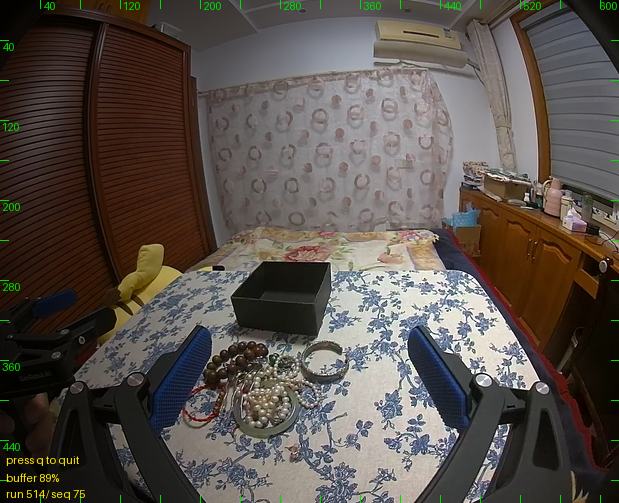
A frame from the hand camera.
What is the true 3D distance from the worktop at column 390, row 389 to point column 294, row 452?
approximately 12.5 cm

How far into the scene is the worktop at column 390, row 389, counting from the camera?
approximately 22.8 cm

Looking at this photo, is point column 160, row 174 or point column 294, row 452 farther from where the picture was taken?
point column 160, row 174

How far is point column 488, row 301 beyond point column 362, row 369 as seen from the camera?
approximately 7.5 cm

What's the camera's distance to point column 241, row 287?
approximately 36.8 cm

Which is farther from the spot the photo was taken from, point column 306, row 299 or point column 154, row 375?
point column 306, row 299

